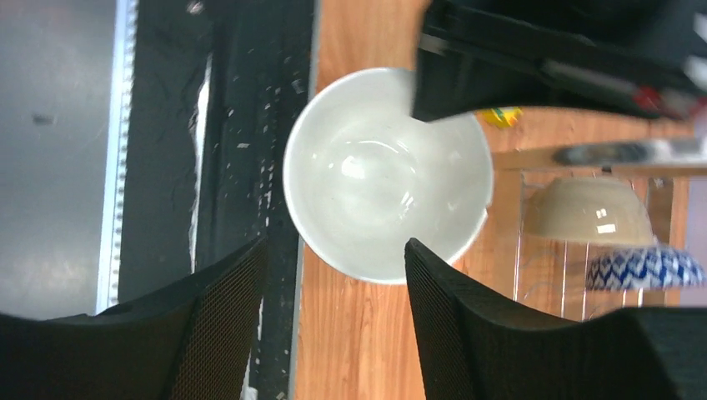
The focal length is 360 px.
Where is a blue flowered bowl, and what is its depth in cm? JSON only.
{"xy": [656, 267], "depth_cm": 37.9}
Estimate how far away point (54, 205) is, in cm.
26.0
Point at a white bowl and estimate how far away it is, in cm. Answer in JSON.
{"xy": [388, 174], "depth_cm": 23.8}
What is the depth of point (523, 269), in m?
0.467
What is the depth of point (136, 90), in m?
0.277
